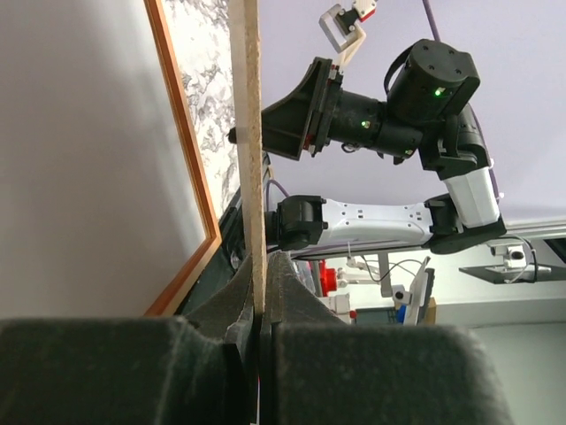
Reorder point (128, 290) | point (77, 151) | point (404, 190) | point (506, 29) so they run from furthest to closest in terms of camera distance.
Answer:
point (404, 190) → point (506, 29) → point (128, 290) → point (77, 151)

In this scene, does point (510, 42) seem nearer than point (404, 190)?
Yes

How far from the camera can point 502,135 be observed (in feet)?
2.582

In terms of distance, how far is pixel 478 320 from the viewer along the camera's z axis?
300.2 centimetres

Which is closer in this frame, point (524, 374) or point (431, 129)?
point (431, 129)

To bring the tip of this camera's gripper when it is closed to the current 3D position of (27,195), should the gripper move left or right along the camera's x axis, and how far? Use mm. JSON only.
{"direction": "left", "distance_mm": 160}

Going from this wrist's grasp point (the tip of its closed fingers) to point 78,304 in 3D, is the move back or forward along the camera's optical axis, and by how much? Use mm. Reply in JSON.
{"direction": "forward", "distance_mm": 103}

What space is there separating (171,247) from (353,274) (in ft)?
4.388

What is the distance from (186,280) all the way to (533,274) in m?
0.725

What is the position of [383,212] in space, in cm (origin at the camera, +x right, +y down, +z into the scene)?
(16.9, -0.7, 59.6)

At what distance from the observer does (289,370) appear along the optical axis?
0.032 metres

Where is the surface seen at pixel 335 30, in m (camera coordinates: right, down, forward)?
(0.052, -0.194, 0.358)

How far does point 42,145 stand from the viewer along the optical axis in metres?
0.236

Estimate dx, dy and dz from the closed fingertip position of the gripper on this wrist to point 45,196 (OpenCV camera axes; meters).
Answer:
(-0.158, -0.033, 0.085)

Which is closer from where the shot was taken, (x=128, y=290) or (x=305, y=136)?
(x=128, y=290)

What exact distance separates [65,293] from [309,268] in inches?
39.20

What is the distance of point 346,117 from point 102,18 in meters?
0.251

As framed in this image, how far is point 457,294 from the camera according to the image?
9.801 ft

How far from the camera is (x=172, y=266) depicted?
38.8cm

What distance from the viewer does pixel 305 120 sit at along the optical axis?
1.168ft

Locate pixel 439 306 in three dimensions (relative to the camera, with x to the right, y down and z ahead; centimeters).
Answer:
(133.1, 77.3, 296.4)

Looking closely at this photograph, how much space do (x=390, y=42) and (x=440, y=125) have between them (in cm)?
45.2

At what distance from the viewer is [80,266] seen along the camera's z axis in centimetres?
25.7

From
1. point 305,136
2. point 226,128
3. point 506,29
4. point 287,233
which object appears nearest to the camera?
point 305,136

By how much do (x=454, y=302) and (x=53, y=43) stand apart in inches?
127.74

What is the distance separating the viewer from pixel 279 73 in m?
0.780

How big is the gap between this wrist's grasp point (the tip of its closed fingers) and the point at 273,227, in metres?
0.454
